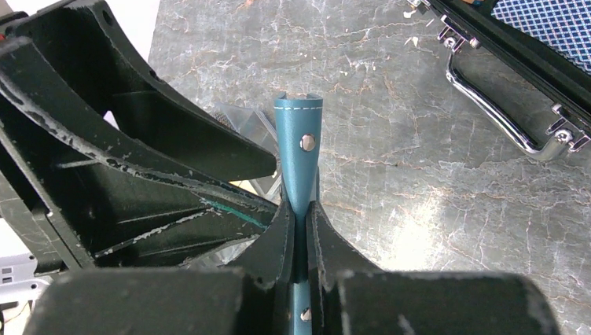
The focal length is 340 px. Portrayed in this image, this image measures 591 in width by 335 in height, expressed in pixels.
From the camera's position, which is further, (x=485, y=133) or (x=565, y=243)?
(x=485, y=133)

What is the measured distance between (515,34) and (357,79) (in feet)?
0.459

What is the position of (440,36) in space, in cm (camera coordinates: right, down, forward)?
(10.2, -9.2, 23.4)

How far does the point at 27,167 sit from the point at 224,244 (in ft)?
0.266

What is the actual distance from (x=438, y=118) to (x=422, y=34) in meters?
0.073

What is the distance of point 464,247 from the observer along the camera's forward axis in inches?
9.95

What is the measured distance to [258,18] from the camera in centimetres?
42.3

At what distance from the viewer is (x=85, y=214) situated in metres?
0.132

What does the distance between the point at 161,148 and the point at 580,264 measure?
26.1cm

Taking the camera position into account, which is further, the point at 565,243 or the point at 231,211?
the point at 565,243

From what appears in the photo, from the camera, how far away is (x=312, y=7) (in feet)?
1.190

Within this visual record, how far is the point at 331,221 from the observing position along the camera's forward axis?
0.340 metres

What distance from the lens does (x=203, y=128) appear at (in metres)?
0.182

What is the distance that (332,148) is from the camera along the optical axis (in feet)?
1.122

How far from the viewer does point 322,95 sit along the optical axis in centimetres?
35.1

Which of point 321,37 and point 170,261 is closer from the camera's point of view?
point 170,261

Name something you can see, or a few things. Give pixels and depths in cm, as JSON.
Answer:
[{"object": "blue patterned card deck", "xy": [579, 18], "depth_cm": 18.7}]

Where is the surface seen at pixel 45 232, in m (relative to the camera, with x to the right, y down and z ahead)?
(-0.091, 0.023, 0.125)
